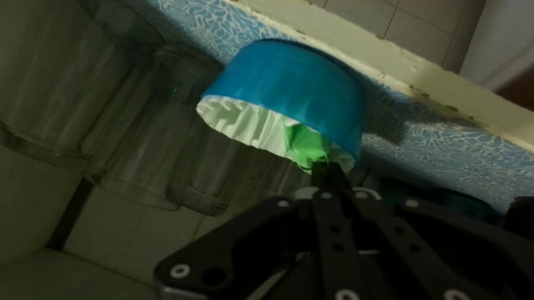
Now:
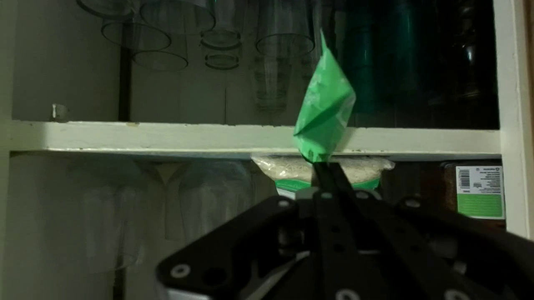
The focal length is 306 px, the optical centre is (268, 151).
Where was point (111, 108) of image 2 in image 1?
[55, 203]
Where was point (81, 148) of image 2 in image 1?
out of view
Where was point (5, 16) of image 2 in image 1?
out of view
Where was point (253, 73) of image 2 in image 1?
hidden
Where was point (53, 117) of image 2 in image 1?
out of view
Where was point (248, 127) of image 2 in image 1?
out of view
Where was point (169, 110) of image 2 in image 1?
[128, 218]
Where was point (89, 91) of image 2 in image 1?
[9, 209]
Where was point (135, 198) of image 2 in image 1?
out of view
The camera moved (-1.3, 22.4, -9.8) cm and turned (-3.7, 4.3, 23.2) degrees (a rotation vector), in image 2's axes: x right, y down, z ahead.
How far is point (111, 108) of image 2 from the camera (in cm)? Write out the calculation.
Match in image 1: (55, 203)
Lens distortion: small
Corrected for the turn = (55, 203) rotated by (3.7, -4.3, -23.2) degrees = (60, 272)
Parallax in y = 272 − 108 = 164 px
Pixels from centre = 272 − 151 = 121 px
Depth = (focal length × move down − pixels from centre × move ahead) / parallax = (306 × 22.4 − 121 × (-9.8)) / 164 = (6854.4 − (-1185.8)) / 164 = 8040.2 / 164 = 49.0 cm
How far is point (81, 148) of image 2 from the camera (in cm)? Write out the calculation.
Match in image 1: out of view, so can't triangulate
Estimated depth ≈ 22.3 cm
